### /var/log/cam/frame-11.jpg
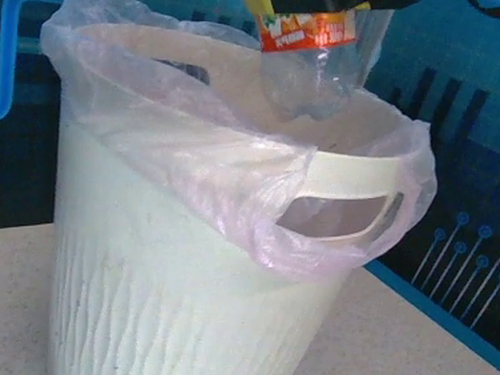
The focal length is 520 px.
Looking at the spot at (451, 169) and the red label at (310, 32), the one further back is the spot at (451, 169).
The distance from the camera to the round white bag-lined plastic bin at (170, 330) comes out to 32.0 centimetres.
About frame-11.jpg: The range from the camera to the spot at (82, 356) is 36.4 centimetres.
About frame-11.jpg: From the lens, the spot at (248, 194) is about 26.8 centimetres away.
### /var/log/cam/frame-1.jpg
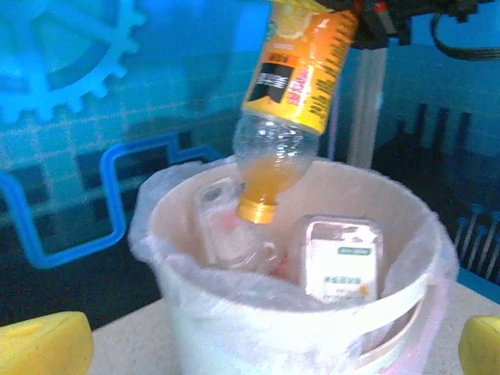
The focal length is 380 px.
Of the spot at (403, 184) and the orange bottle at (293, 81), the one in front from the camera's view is the orange bottle at (293, 81).
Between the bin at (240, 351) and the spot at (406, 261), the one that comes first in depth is the bin at (240, 351).
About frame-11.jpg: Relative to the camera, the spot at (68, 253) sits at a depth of 34.9 centimetres.
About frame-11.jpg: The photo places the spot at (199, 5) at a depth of 67.3 centimetres.
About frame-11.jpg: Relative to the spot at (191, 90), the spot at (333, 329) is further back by 38.2 centimetres.
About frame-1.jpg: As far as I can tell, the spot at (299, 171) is 28.2 centimetres from the camera.
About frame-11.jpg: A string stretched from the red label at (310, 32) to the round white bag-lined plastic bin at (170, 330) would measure 19.8 centimetres.
